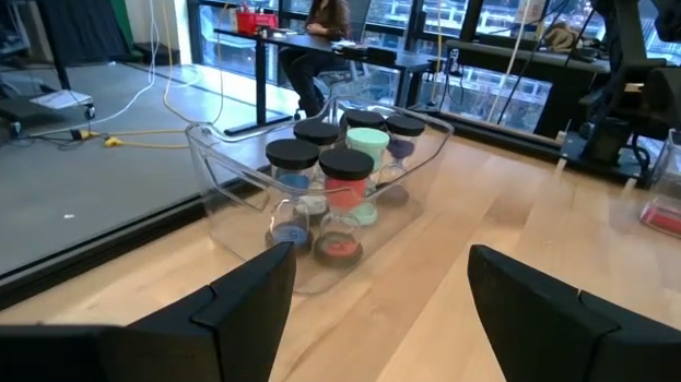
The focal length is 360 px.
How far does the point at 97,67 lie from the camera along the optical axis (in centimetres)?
446.0

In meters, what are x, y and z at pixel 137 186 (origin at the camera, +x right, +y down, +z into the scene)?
(-1.192, -0.028, 2.086)

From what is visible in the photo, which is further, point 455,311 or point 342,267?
point 342,267

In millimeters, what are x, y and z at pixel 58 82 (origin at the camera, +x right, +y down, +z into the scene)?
(-2552, -983, 3235)

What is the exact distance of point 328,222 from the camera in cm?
28.6

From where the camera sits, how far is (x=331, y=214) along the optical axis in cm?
28.4

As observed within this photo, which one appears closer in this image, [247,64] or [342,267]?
[342,267]

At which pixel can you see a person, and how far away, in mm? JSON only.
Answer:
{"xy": [321, 28], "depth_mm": 2934}

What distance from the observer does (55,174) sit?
6.885ft

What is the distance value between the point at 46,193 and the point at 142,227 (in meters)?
2.104

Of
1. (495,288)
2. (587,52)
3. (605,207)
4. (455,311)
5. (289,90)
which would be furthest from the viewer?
(289,90)

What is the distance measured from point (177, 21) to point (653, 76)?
17.885ft

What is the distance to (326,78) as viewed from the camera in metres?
3.149

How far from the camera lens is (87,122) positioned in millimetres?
2854

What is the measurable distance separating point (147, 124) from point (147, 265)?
10.063ft

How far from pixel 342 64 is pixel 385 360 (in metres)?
2.874

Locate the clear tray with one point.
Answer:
(246, 170)

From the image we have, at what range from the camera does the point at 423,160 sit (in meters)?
0.433

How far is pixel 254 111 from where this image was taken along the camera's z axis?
137.60 inches
